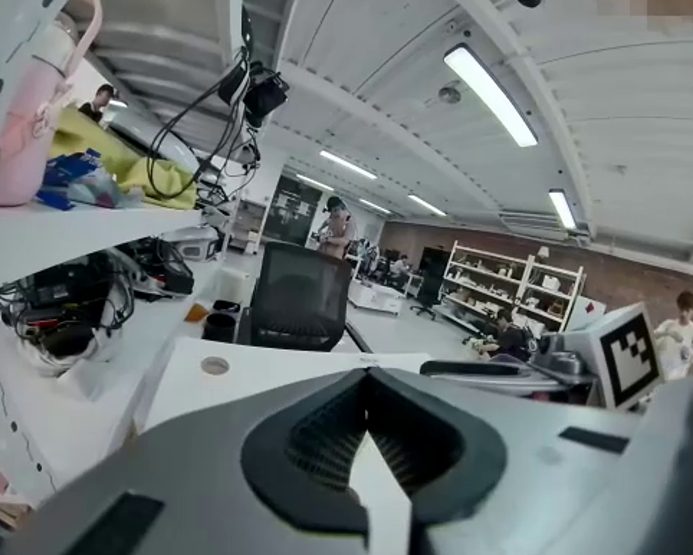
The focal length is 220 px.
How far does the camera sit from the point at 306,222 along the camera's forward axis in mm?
5359

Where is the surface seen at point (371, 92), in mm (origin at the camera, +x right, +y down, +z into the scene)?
(273, -2214, 2084)

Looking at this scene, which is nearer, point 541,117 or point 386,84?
point 541,117

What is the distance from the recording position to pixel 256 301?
96.9cm

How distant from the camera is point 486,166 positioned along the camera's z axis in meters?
2.665

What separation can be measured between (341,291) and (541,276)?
4.287 meters

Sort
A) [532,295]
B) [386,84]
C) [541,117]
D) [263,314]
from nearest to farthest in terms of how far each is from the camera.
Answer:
1. [263,314]
2. [541,117]
3. [386,84]
4. [532,295]

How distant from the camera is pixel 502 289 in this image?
388.5 centimetres

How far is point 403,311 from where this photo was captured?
458.6 centimetres

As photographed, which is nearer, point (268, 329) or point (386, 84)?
point (268, 329)

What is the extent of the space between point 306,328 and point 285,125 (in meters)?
4.286

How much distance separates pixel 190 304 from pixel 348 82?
9.097 feet

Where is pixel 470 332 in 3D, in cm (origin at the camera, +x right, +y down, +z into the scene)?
(257.8, 119.4, 409.5)

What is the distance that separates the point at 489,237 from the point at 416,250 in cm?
186.9

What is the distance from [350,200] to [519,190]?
3.741 m

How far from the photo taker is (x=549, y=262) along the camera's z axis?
3280 mm

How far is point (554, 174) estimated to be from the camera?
1992 millimetres

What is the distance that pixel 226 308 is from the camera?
171.0 cm

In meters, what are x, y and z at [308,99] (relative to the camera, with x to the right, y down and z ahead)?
(-0.597, -2.585, 2.596)

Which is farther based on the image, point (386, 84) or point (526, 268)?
point (526, 268)

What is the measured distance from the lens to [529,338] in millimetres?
2026

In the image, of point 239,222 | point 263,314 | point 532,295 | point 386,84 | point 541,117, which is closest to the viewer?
point 263,314

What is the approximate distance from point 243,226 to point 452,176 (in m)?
4.607
